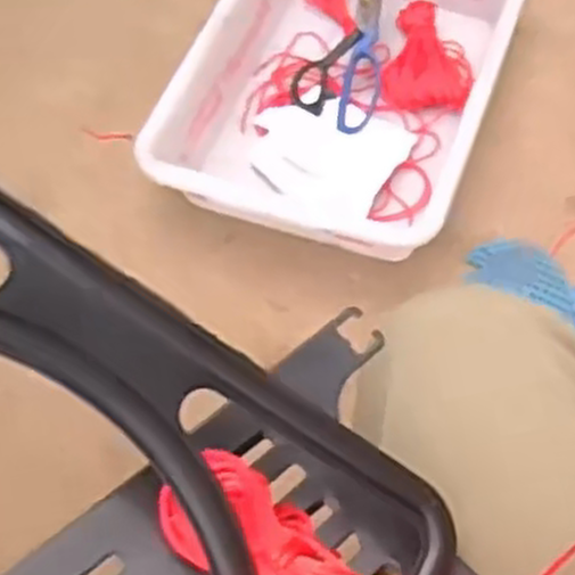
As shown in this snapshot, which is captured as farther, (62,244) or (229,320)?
(229,320)

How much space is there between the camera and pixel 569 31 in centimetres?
102.7

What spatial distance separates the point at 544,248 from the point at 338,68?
0.304m

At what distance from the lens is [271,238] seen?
3.019 ft

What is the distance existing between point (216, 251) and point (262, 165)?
11.0 centimetres

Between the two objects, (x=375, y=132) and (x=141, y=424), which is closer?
(x=141, y=424)

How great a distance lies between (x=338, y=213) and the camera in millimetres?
882

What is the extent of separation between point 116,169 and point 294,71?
9.43 inches

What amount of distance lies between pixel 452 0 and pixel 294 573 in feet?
2.786

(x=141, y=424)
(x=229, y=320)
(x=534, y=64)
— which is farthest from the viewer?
(x=534, y=64)

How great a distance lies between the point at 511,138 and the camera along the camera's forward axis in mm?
959

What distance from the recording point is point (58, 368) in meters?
0.319

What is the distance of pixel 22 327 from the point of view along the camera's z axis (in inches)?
12.43

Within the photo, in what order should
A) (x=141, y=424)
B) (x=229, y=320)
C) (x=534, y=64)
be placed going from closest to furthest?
(x=141, y=424)
(x=229, y=320)
(x=534, y=64)

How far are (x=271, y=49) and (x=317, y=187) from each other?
231 mm

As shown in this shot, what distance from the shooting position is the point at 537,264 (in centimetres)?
87.3

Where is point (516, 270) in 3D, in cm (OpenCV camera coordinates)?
(22.4, -1.7, 86.9)

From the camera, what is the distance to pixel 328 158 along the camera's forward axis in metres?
0.945

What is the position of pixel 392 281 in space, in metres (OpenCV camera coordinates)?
(0.106, -0.006, 0.911)

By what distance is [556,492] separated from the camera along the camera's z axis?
1.258ft

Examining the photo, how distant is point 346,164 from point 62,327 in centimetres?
64.9

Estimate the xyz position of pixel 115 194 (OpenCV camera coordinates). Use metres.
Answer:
(-0.165, -0.092, 0.908)
